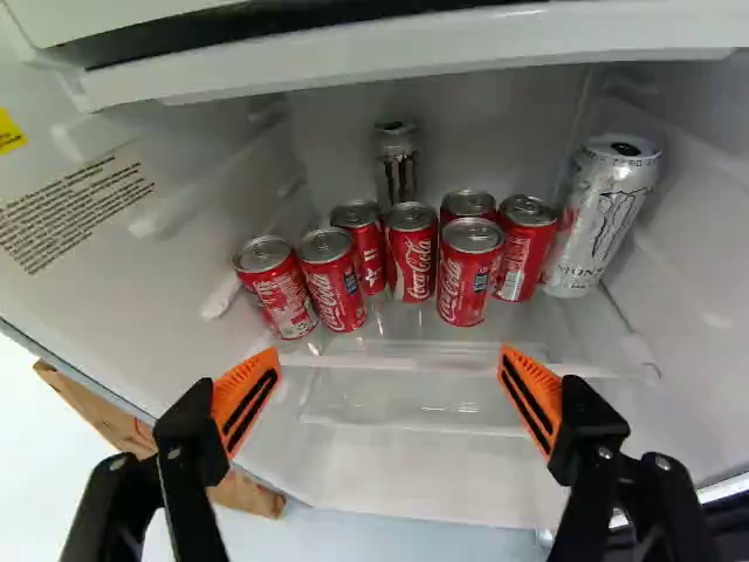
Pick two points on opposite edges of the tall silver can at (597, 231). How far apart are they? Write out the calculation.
Real size ≈ 15.1 cm
Edge pixels: (580, 295), (624, 135)
Apparent size = sqrt((624 - 580)^2 + (295 - 135)^2) = 166 px
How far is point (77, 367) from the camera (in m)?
0.154
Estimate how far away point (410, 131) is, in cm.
31.9
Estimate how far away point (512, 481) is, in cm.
50.7
